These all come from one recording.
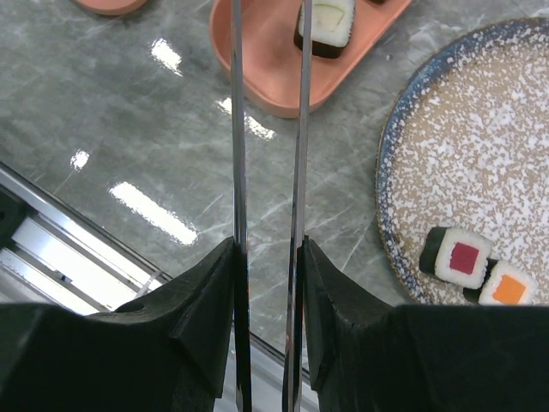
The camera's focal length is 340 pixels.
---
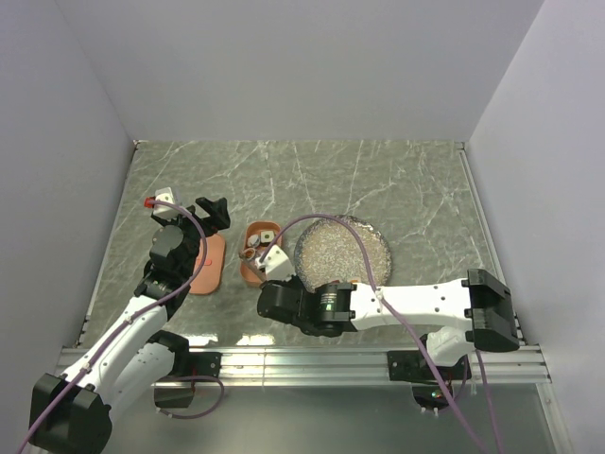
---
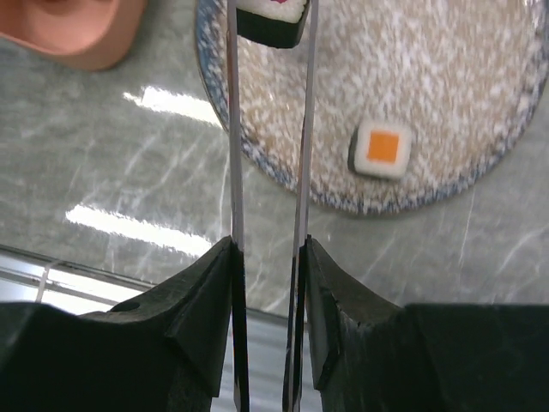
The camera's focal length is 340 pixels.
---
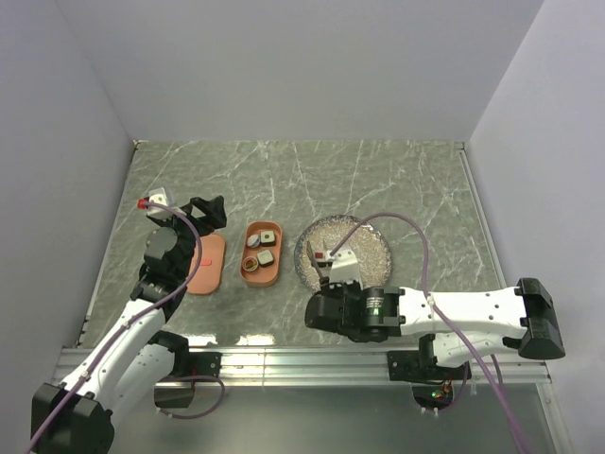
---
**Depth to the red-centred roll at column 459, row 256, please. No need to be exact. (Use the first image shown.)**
~0.25m

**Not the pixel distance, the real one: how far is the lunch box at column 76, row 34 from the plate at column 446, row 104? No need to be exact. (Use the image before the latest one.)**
~0.30m

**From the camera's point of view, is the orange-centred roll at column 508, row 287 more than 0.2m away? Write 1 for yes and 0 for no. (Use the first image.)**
1

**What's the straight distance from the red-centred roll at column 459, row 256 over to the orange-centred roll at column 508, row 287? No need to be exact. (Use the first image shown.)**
~0.05m

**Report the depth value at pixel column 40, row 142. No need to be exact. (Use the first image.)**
~0.27m

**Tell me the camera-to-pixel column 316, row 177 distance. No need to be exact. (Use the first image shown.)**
~0.28m

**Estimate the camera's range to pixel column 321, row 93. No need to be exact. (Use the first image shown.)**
~0.27m

